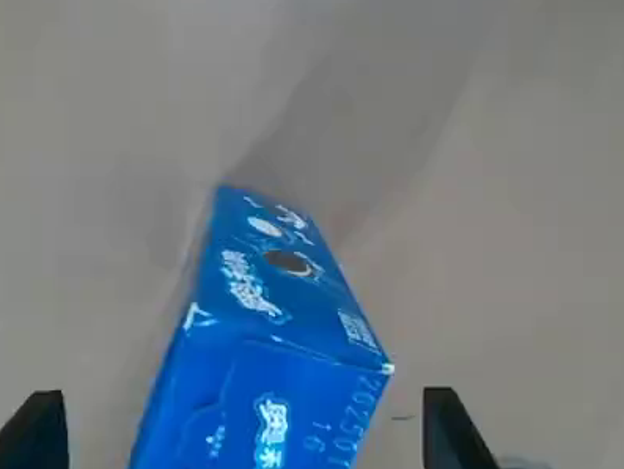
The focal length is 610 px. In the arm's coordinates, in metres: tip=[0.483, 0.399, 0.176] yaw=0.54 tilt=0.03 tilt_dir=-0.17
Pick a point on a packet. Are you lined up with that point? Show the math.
Packet: at (266, 378)
Spot straight below the gripper: (250, 392)
Error right in the picture ≈ 0.004 m
Error up in the picture ≈ 0.009 m
Picture right, in the arm's axes = (cos(yaw), sin(yaw)) = (cos(0.54), sin(0.54)) = (0.858, 0.514)
Picture up, in the arm's axes = (-sin(yaw), cos(yaw)) = (-0.514, 0.858)
Move = error right · picture right + error up · picture up = 0.004 · (0.858, 0.514) + 0.009 · (-0.514, 0.858) = (-0.001, 0.010) m
Goal = tip + move = (0.483, 0.399) + (-0.001, 0.010) = (0.482, 0.409) m
Distance to move = √((-0.001)² + 0.010²) = 0.010 m
Lined up (within 0.02 m)? 0.010 < 0.02, so yes
